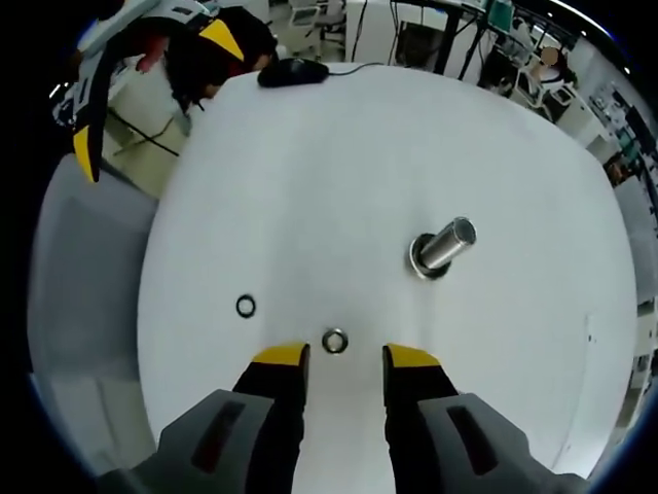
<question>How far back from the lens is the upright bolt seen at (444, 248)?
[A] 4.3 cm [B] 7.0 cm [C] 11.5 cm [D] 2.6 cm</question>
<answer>[C] 11.5 cm</answer>
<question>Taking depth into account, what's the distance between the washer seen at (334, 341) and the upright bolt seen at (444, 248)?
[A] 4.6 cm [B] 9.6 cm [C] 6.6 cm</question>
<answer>[B] 9.6 cm</answer>
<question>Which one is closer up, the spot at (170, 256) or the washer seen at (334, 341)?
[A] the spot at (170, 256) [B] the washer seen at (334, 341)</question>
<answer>[B] the washer seen at (334, 341)</answer>
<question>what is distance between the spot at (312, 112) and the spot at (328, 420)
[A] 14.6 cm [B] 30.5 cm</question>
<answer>[B] 30.5 cm</answer>
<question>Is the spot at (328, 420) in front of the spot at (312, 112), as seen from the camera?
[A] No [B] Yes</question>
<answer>[B] Yes</answer>
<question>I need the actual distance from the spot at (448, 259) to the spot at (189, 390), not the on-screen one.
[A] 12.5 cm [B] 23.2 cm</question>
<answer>[B] 23.2 cm</answer>
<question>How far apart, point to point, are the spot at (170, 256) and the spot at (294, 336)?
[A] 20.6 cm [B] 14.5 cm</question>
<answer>[B] 14.5 cm</answer>
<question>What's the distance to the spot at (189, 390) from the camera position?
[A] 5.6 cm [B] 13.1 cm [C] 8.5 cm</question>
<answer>[B] 13.1 cm</answer>
